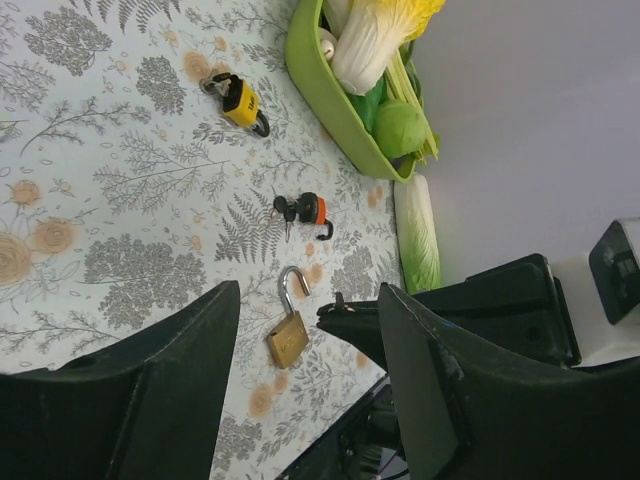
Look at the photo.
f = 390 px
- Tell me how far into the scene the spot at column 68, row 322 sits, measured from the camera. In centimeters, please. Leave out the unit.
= 32.5
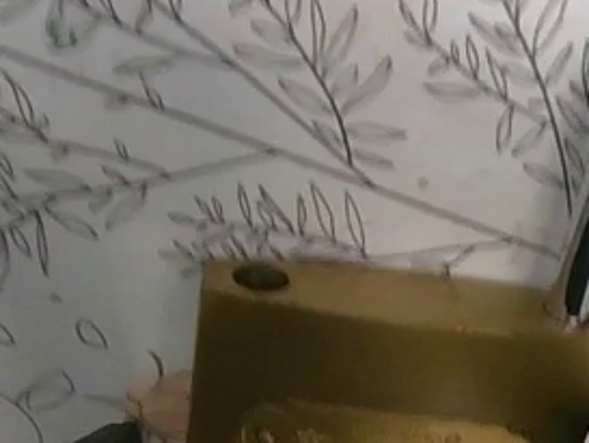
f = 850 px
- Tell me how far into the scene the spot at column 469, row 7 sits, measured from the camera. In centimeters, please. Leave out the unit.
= 12.0
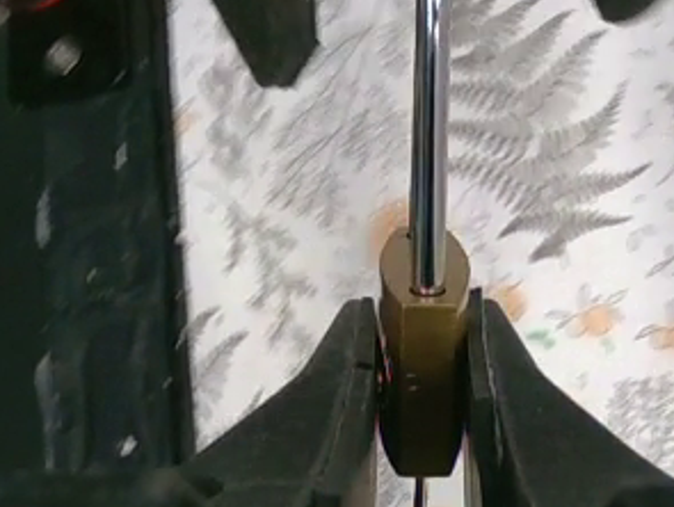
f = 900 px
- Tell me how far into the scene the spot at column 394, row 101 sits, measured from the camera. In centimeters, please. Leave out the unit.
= 45.0
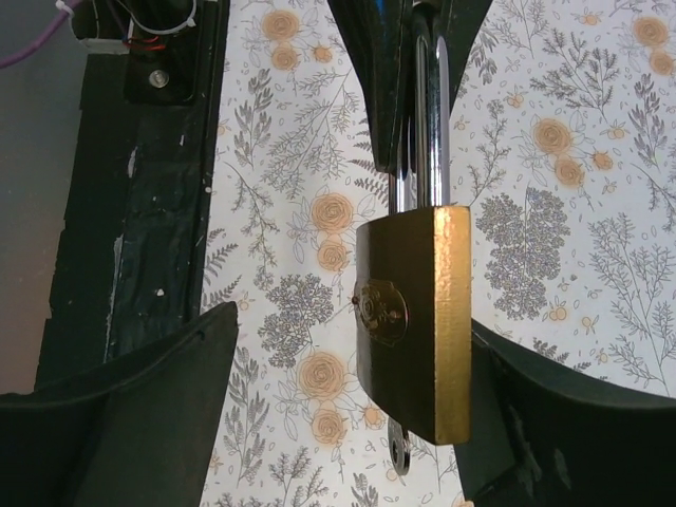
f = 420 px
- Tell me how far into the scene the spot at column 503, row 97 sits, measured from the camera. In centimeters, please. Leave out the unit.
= 42.4
